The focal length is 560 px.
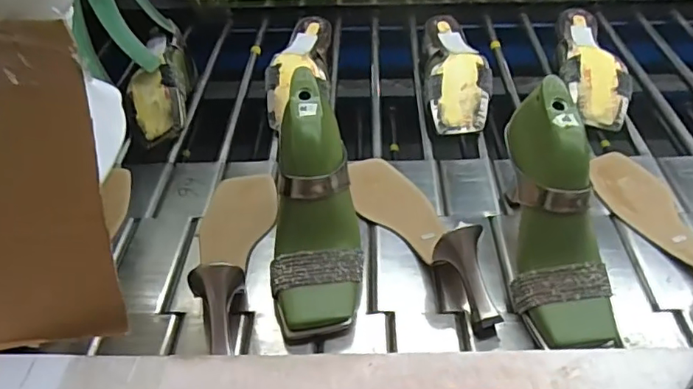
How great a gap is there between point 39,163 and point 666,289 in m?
0.536

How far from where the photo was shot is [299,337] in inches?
19.31

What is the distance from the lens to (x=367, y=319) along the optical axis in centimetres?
51.2

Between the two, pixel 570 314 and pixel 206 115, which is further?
pixel 206 115

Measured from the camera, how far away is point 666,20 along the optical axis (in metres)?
0.956

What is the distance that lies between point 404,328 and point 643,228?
28.0cm

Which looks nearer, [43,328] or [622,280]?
[43,328]

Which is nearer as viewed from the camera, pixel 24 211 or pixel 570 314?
pixel 24 211

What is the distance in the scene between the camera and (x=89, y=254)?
1.343 ft

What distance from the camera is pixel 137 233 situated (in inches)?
23.68

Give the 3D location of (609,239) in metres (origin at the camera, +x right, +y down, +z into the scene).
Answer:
(0.267, 0.045, 0.574)

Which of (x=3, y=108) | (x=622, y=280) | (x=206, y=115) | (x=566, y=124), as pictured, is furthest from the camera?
(x=206, y=115)

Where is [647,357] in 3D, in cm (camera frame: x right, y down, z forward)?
(21.9, 11.9, 41.1)

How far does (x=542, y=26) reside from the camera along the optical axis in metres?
0.921

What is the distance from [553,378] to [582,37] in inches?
21.66

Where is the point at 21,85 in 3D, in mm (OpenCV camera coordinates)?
(-210, -71, 366)

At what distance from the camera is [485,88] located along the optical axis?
72.0 centimetres

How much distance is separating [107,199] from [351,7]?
1.923 feet

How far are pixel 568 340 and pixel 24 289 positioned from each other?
417mm

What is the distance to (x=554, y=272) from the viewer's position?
485 mm

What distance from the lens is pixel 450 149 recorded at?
0.701 metres

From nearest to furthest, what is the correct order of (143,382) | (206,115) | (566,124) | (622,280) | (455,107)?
(143,382) < (566,124) < (622,280) < (455,107) < (206,115)

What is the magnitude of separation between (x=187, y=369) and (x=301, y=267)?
0.132 meters
